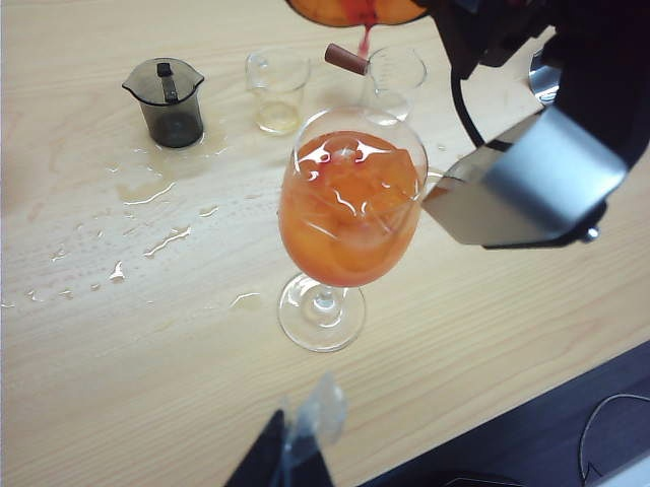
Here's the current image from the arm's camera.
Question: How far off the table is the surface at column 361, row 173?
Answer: 7.1 in

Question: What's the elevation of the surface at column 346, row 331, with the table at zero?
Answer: 0.0 in

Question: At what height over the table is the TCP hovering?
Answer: 10.4 in

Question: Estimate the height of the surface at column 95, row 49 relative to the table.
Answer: 0.0 in

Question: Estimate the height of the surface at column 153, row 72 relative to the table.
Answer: 2.1 in

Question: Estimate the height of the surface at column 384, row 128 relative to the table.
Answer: 7.3 in

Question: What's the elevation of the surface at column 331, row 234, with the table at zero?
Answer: 6.9 in

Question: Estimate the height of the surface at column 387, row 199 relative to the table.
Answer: 7.1 in

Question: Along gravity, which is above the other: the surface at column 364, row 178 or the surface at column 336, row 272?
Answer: the surface at column 364, row 178

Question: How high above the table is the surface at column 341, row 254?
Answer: 6.5 in

